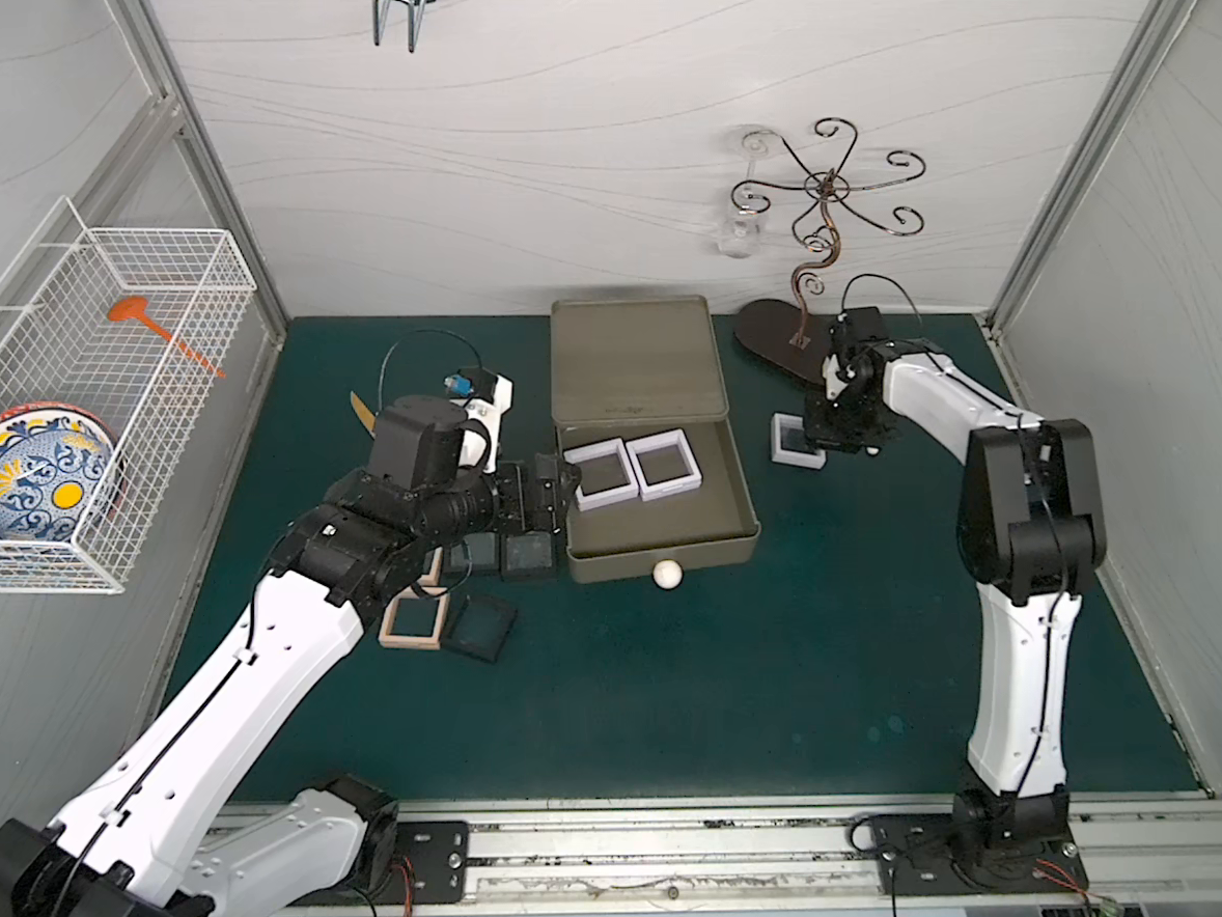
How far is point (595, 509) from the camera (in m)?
0.841
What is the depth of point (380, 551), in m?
0.519
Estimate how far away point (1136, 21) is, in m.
0.905
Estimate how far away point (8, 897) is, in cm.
37.9
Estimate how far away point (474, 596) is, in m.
0.922
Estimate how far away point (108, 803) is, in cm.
40.4
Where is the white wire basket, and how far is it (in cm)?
(47, 442), 63.3 cm
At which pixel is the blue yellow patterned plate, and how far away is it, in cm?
(29, 470), 63.3 cm
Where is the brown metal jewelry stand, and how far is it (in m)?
(795, 339), 1.187 m
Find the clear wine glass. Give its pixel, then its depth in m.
(752, 145), 0.974 m
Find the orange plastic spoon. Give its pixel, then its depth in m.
(131, 308), 0.799 m
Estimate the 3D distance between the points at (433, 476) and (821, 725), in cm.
54.4
